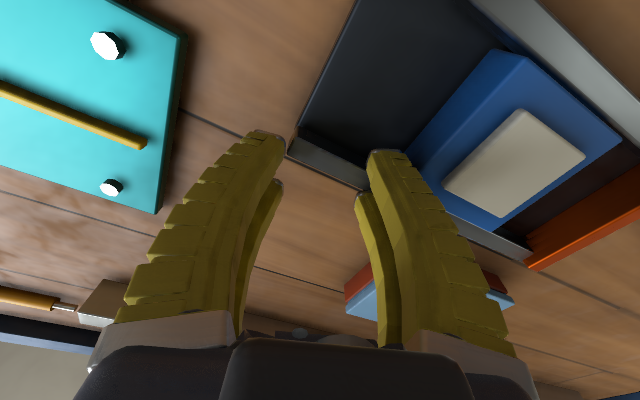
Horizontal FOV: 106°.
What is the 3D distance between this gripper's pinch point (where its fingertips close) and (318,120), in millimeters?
35

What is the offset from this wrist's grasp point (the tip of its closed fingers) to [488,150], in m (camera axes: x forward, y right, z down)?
(-0.026, 0.083, -0.011)

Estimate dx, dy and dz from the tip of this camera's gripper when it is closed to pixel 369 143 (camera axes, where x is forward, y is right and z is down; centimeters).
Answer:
(1.0, 3.0, -2.3)

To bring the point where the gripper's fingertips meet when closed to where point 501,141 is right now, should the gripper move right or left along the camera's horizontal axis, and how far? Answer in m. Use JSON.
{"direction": "right", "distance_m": 0.087}

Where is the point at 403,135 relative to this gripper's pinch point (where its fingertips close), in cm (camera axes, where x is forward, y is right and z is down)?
(0.7, 5.1, -2.7)

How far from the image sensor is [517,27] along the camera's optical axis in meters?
0.103

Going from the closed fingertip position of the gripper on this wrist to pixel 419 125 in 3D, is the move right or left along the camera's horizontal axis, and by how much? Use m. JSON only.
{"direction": "right", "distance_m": 0.060}

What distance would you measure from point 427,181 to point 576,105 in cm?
7.2

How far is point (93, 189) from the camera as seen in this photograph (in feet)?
0.598

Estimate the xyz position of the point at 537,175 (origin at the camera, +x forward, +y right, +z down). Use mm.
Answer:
(130, 117, -13)

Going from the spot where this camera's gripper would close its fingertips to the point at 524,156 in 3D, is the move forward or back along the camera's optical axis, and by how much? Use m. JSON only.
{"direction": "back", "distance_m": 0.024}

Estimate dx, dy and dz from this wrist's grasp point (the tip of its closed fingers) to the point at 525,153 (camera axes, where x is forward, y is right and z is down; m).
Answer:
(-0.025, 0.102, -0.010)

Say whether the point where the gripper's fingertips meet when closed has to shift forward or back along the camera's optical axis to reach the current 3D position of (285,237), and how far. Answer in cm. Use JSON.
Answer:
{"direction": "forward", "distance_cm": 8.6}

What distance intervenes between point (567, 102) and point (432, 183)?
6.7cm

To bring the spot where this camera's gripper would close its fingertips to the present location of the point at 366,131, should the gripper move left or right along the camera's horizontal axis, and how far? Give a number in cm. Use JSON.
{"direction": "right", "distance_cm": 2.8}

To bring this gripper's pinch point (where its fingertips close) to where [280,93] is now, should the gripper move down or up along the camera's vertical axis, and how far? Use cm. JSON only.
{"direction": "up", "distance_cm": 5.2}

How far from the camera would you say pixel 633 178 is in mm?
163

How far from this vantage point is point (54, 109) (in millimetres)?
136

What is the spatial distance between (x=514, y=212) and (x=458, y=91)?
0.286 ft

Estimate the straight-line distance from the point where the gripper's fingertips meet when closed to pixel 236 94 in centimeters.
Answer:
7.4
